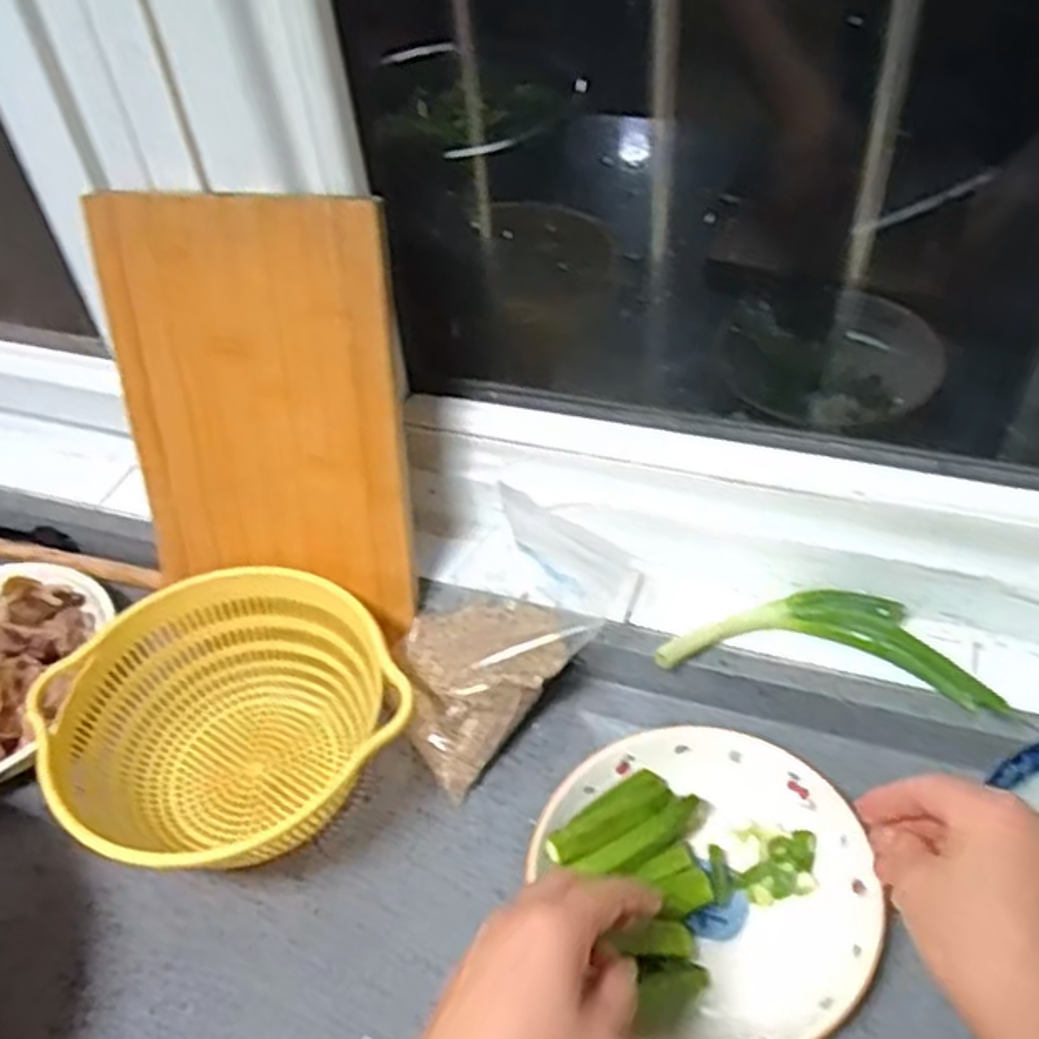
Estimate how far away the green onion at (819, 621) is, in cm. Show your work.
Endpoints: (655, 656), (1011, 707)
Real size ≈ 21.1 cm
Apparent size = sqrt((1011 - 655)^2 + (707 - 656)^2) = 360 px
Focal length ≈ 1000 px
Distance from the camera = focal length * real size / apparent size = 1000 * 21.1 / 360 = 58.6 cm
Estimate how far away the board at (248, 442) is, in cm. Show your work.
Endpoints: (345, 196), (392, 639)
Real size ≈ 26.5 cm
Apparent size = sqrt((392 - 345)^2 + (639 - 196)^2) = 445 px
Distance from the camera = focal length * real size / apparent size = 1000 * 26.5 / 445 = 59.6 cm
